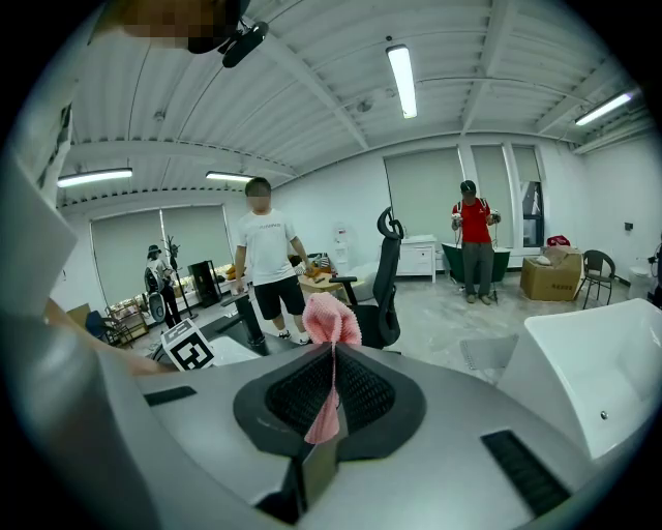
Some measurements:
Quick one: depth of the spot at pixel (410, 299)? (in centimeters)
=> 213.4 centimeters
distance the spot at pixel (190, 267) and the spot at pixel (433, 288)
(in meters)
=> 4.911 meters
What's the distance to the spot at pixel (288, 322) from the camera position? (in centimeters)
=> 209.7 centimeters
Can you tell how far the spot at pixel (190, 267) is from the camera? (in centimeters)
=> 279.0 centimeters
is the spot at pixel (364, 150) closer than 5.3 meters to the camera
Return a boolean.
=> true
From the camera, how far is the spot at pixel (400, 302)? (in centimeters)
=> 209.9 centimeters
